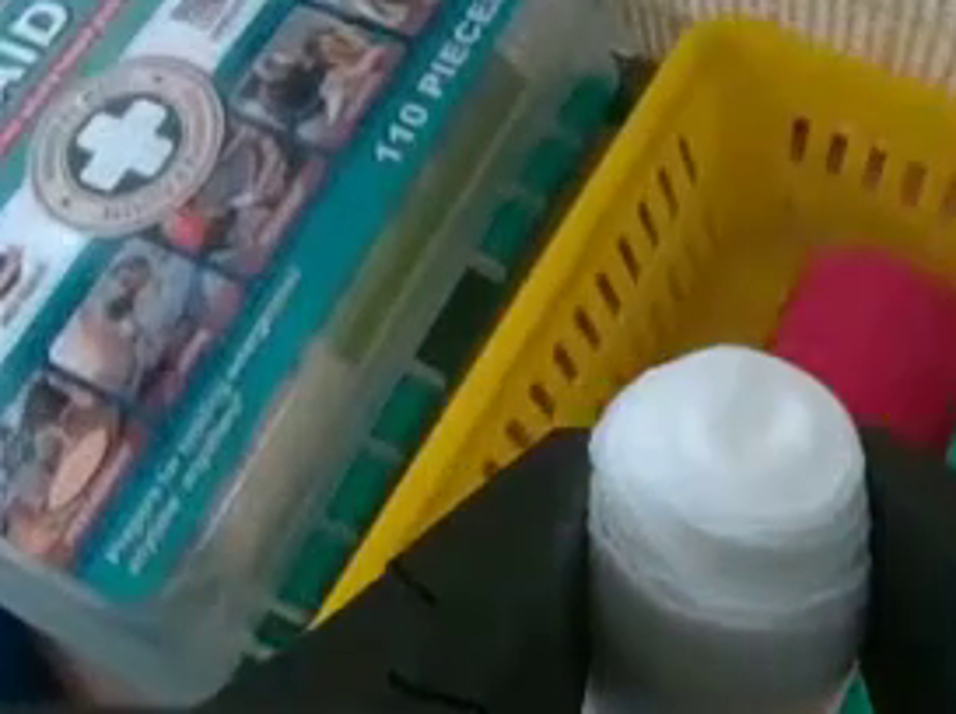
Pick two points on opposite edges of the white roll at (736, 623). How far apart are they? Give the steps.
Actual size ≈ 2.1 cm
Opposite edges: (593, 613), (858, 633)
Apparent size = sqrt((858 - 593)^2 + (633 - 613)^2) = 266 px
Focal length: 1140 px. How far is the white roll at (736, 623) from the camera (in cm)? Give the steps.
Depth = focal length * actual size / apparent size = 1140 * 2.1 / 266 = 9.0 cm
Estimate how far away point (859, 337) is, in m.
0.183
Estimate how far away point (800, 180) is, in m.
0.208
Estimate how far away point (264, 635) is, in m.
0.177
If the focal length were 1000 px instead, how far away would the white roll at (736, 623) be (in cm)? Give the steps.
Depth = focal length * actual size / apparent size = 1000 * 2.1 / 266 = 7.9 cm
